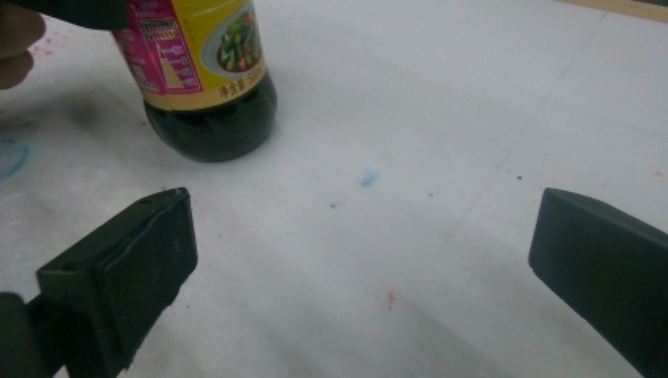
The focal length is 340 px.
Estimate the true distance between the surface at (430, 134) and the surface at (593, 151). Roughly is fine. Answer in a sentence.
The 3D distance between the surface at (430, 134) and the surface at (593, 151) comes to 81 millimetres.
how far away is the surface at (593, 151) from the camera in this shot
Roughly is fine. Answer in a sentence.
The distance from the camera to the surface at (593, 151) comes out to 173 millimetres.
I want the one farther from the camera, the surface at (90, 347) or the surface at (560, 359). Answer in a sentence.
From the camera's viewpoint, the farther of the surface at (90, 347) and the surface at (560, 359) is the surface at (560, 359).
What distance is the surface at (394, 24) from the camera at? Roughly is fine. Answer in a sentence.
The estimated depth of the surface at (394, 24) from the camera is 274 millimetres.
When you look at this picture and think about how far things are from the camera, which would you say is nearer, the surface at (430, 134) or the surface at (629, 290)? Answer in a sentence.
Of the surface at (430, 134) and the surface at (629, 290), the shallower in depth is the surface at (629, 290).
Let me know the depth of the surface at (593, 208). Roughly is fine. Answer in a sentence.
The camera sees the surface at (593, 208) at a depth of 74 millimetres.
